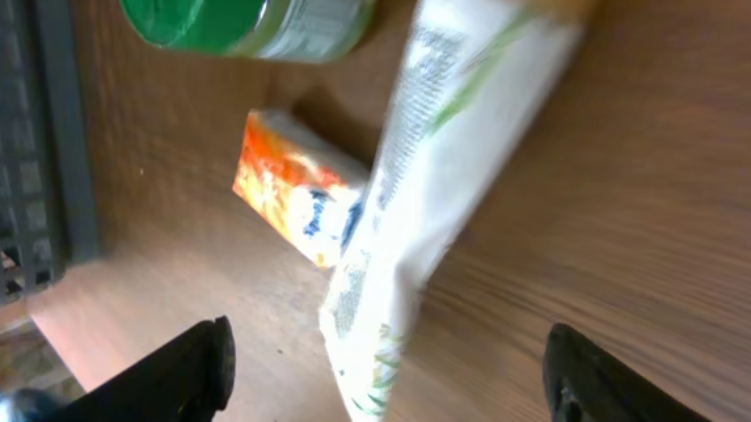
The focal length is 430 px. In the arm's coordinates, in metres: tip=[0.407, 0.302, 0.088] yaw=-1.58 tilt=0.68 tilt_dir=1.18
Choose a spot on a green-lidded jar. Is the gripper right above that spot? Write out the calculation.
Green-lidded jar: pixel (278, 8)
Going straight down, the gripper lands at: (521, 243)
Offset right in the picture ≈ -0.070 m
Offset up in the picture ≈ 0.086 m
Picture right, in the arm's axes = (cos(yaw), sin(yaw)) = (cos(-1.58), sin(-1.58)) = (-0.009, -1.000)
Picture up, in the arm's axes = (-sin(yaw), cos(yaw)) = (1.000, -0.009)
Move = offset right × picture right + offset up × picture up = -0.070 × (-0.009, -1.000) + 0.086 × (1.000, -0.009) = (0.087, 0.069) m
Goal = tip + move = (0.407, 0.302) + (0.087, 0.069) = (0.494, 0.371) m
Distance to move = √(0.087² + 0.069²) = 0.111 m
Lined up (within 0.02 m)? 0.111 ≥ 0.02, so no
